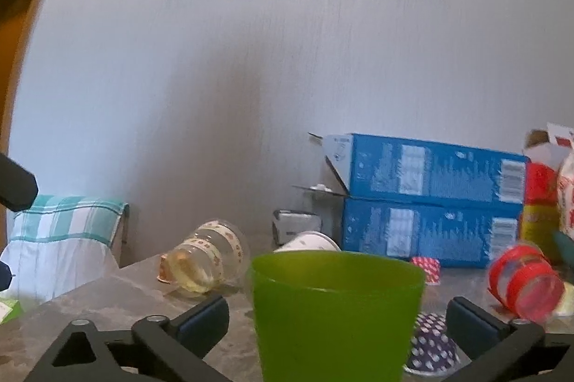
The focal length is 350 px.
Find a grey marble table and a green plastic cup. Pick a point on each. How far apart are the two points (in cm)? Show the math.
Grey marble table: at (110, 307), depth ~ 25.2 cm
Green plastic cup: at (338, 321), depth ~ 9.6 cm
Offset across the image ~ 20.8 cm
Depth offset = 25.2 - 9.6 = 15.6 cm
Total distance = sqrt(offset across the image**2 + depth offset**2) = sqrt(20.8**2 + 15.6**2) = 26.0 cm
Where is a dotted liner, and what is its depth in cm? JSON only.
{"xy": [431, 342], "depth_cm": 20.0}
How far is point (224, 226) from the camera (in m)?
0.362
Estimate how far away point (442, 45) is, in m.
0.772
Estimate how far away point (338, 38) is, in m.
0.769
